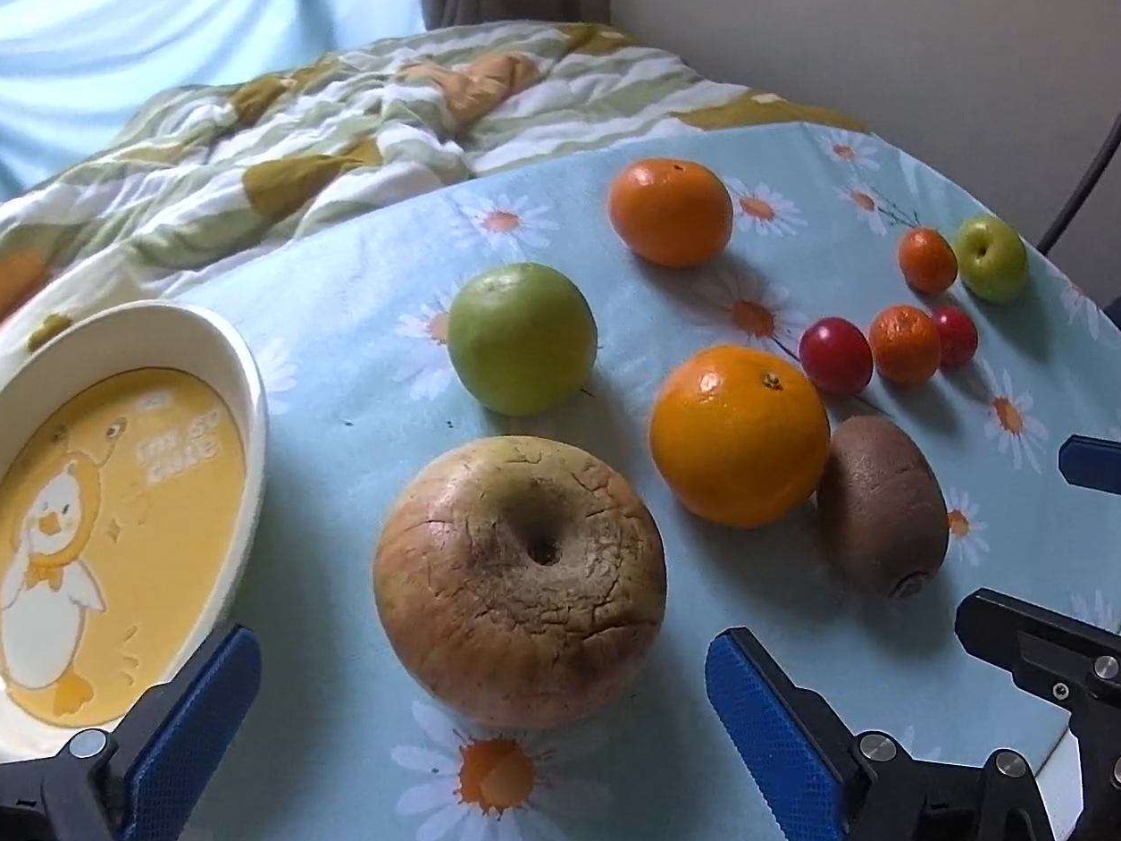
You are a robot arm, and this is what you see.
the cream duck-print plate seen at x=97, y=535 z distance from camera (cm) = 18.1
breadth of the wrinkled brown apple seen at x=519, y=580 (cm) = 6.5
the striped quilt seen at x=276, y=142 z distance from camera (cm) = 71.4
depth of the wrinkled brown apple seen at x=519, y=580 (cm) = 10.8
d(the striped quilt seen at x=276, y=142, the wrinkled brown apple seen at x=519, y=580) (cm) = 88.4
